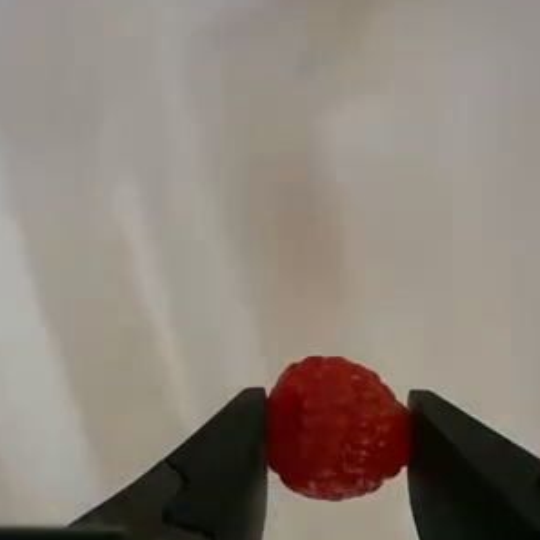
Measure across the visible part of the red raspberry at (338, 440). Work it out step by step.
Actual size ≈ 2.3 cm
Edges: (338, 357), (338, 499)
Size in pixels = 499 - 357 = 142 px
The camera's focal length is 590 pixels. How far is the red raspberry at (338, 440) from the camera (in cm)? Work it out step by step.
Depth = focal length × actual size / size in pixels = 590 × 2.3 / 142 = 9.6 cm
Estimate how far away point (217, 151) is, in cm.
24.6
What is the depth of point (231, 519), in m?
0.07
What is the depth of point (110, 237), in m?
0.26
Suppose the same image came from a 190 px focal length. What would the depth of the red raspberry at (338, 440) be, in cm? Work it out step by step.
Depth = focal length × actual size / size in pixels = 190 × 2.3 / 142 = 3.1 cm
